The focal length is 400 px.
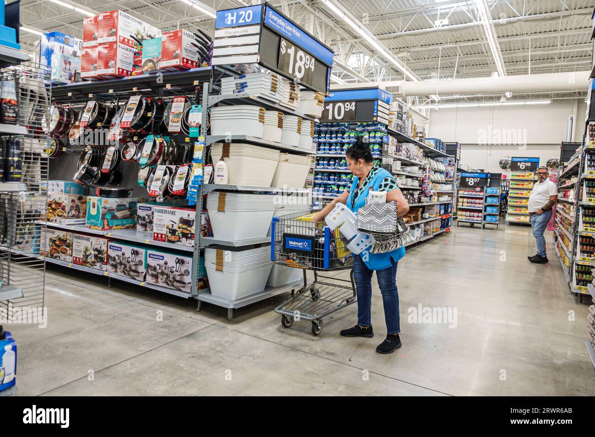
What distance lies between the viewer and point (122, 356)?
9.10ft

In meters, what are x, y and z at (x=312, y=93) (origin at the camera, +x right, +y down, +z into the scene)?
(0.16, -1.32, 4.23)

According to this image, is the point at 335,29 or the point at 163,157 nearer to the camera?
the point at 163,157

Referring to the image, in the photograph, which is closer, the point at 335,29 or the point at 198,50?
the point at 198,50

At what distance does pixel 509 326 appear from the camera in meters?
3.93

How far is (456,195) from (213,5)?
446 inches

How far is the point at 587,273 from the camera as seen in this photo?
16.1ft

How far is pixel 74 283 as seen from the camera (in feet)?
15.1

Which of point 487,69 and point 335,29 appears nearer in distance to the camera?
point 335,29

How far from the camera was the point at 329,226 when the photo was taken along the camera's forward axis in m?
3.09

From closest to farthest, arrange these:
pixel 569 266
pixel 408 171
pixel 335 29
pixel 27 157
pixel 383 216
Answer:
pixel 27 157
pixel 383 216
pixel 569 266
pixel 408 171
pixel 335 29

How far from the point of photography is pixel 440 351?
10.6 feet

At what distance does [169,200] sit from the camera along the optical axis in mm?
4848

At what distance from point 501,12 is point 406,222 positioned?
27.2 ft

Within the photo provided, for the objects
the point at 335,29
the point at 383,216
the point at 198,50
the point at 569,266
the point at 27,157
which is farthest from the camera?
the point at 335,29

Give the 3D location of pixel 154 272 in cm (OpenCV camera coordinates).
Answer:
(-145, 54, 407)

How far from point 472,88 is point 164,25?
417 inches

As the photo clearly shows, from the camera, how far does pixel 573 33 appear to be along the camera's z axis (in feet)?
41.2

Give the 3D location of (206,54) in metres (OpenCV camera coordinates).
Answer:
(-0.90, -1.63, 4.00)

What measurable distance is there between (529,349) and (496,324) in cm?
60

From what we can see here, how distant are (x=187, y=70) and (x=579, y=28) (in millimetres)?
13853

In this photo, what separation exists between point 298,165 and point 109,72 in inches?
93.0

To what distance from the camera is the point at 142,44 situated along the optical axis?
4.57 metres
